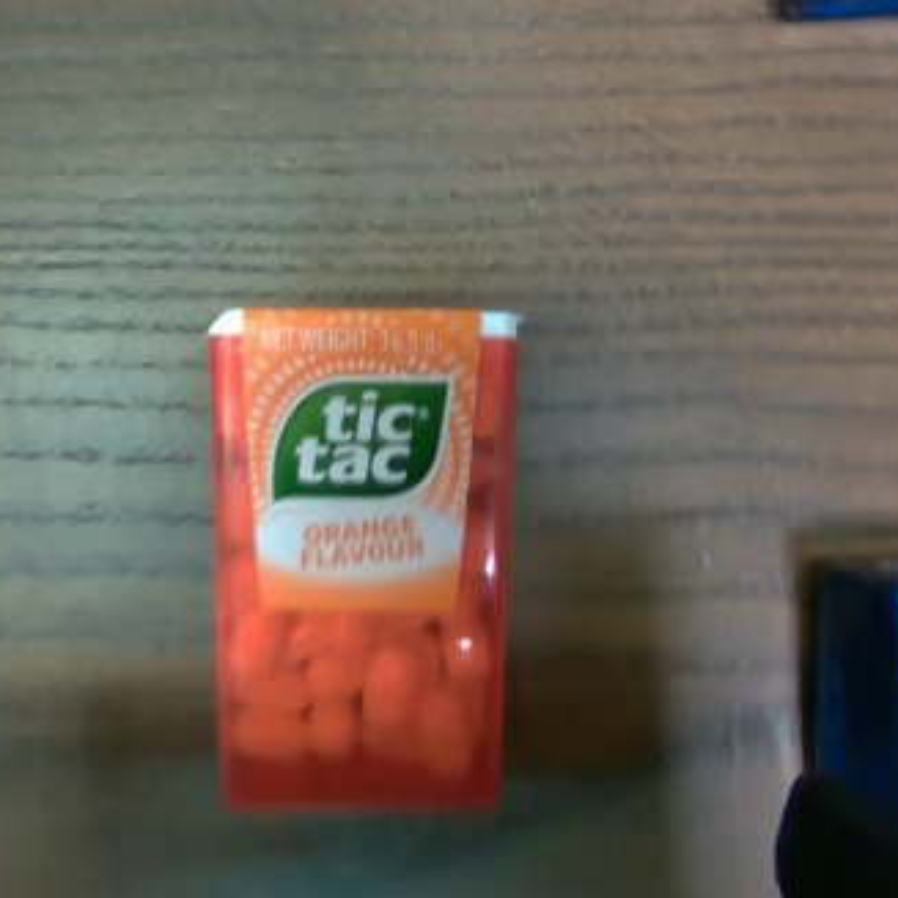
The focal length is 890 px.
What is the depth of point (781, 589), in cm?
12.7
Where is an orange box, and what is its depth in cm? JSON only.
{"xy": [358, 394], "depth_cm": 10.4}
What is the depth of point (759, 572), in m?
0.127
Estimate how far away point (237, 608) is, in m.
0.107
